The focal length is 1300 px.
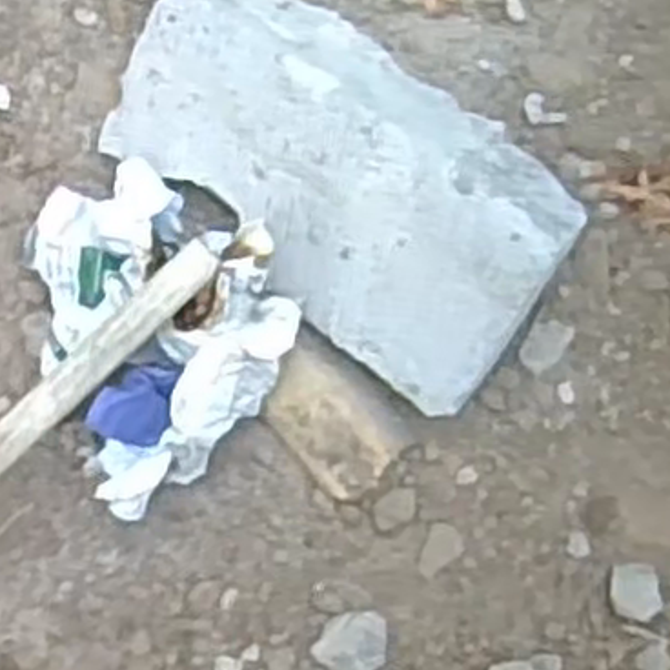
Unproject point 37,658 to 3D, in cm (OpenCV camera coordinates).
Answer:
(-12.4, 13.3, 56.8)

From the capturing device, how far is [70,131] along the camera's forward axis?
0.589m

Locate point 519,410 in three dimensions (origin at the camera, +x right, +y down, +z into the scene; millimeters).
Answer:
(82, 33, 579)

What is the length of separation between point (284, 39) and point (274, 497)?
0.652ft

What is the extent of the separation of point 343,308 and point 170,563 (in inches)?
5.24

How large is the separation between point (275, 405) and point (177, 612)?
95 mm

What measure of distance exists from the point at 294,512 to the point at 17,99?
0.224 m

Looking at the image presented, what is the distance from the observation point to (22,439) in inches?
20.00

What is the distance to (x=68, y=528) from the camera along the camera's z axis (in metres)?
0.579

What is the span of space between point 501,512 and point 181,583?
0.140m

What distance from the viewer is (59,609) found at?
1.881ft

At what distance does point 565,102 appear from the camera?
1.931 ft

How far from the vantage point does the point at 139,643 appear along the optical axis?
57.1 centimetres

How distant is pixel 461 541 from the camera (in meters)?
0.569

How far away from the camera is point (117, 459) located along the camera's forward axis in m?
0.541

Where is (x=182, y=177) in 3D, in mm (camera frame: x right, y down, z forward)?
(-66, -69, 564)

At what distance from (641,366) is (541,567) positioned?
0.324ft

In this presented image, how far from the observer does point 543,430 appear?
22.84 inches
